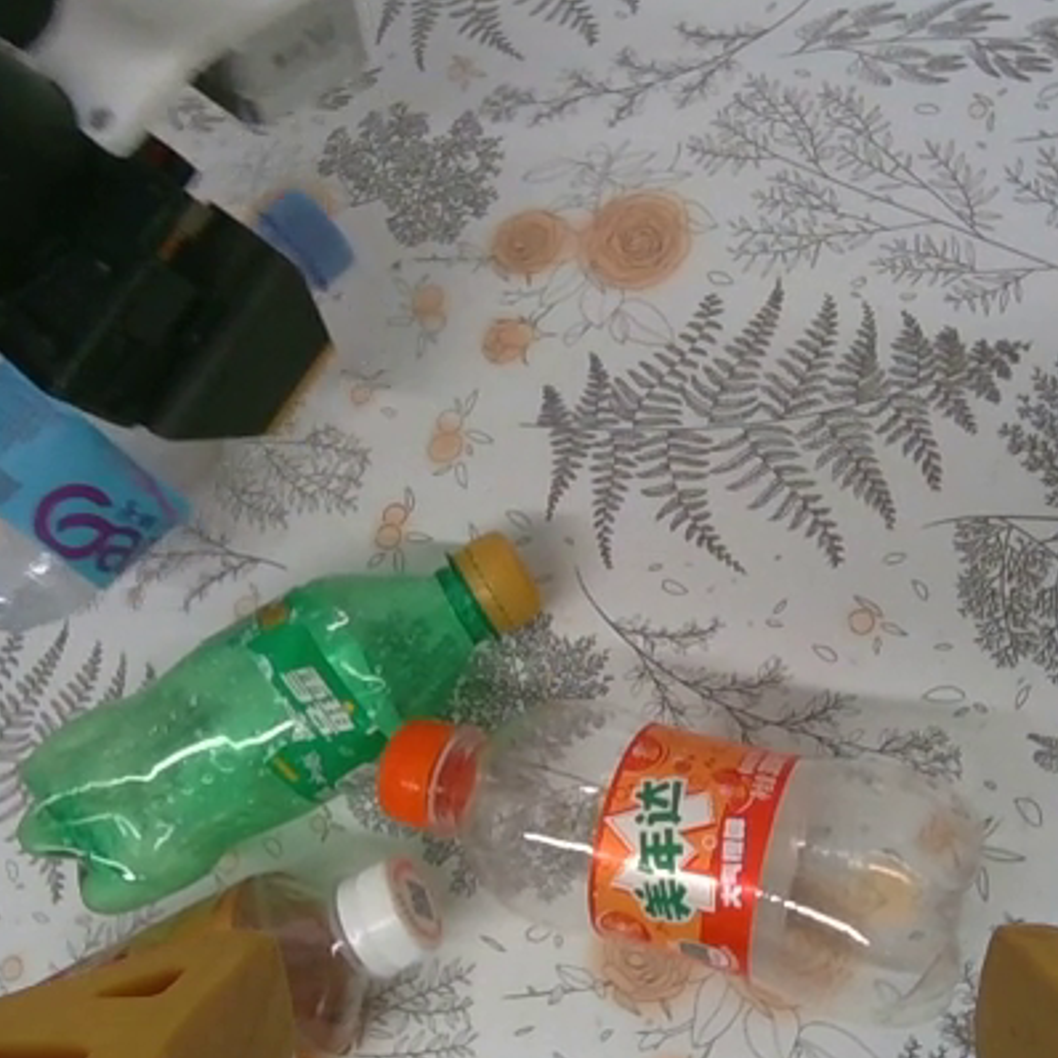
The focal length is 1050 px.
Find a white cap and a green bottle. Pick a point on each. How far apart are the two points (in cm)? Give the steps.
White cap: at (389, 915), depth ~ 28.2 cm
Green bottle: at (256, 724), depth ~ 29.3 cm
Gap in the image plane ~ 6.4 cm
Depth gap = 29.3 - 28.2 = 1.1 cm
Total distance = sqrt(gap in the image plane**2 + depth gap**2) = sqrt(6.4**2 + 1.1**2) = 6.5 cm
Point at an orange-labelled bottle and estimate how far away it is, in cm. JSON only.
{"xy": [705, 857], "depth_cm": 24.5}
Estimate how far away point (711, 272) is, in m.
0.356
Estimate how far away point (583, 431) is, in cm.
35.3
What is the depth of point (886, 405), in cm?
32.7
